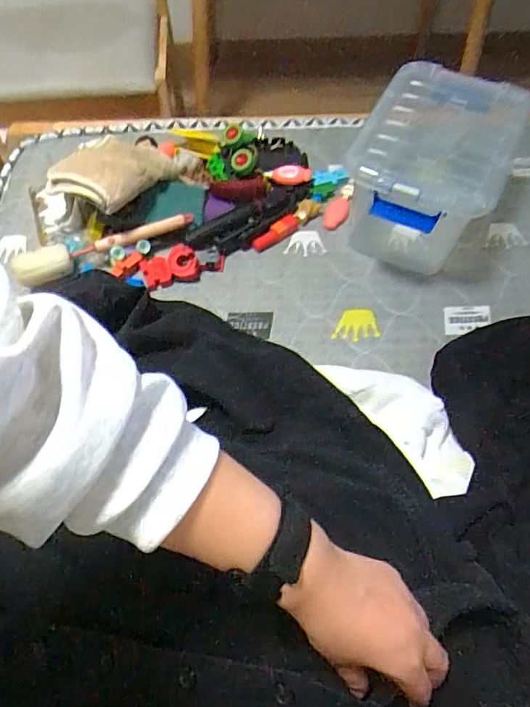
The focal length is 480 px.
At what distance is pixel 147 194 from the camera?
0.752 meters

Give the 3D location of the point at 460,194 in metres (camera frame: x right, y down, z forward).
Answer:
(0.234, -0.189, 0.598)

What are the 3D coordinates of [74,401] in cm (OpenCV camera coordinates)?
(-8.7, 2.2, 21.7)

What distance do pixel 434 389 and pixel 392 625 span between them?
0.370m

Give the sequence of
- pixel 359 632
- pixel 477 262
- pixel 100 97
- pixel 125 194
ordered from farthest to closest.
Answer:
pixel 100 97, pixel 477 262, pixel 125 194, pixel 359 632

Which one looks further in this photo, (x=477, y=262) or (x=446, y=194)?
(x=477, y=262)

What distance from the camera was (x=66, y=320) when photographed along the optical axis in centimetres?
22.4

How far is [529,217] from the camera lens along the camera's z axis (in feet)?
2.548

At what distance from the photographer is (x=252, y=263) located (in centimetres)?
75.5

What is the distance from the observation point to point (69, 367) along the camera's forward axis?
0.722 ft

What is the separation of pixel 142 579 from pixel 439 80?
2.491 ft

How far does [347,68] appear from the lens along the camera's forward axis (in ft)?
5.318

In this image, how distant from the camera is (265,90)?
1759 mm

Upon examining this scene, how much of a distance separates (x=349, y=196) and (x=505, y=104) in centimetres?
23.8

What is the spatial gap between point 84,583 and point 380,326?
0.501 meters

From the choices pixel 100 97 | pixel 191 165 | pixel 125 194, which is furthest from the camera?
pixel 100 97

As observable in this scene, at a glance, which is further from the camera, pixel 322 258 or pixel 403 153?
pixel 322 258

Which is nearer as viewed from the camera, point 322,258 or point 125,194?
point 125,194

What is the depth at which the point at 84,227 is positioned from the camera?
0.765 meters

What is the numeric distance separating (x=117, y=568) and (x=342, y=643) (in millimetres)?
336

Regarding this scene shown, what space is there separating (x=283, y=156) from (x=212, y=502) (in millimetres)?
710

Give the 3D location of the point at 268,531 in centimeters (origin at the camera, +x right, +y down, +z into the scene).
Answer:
(0.2, 10.6, 28.2)

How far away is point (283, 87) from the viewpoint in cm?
175.4
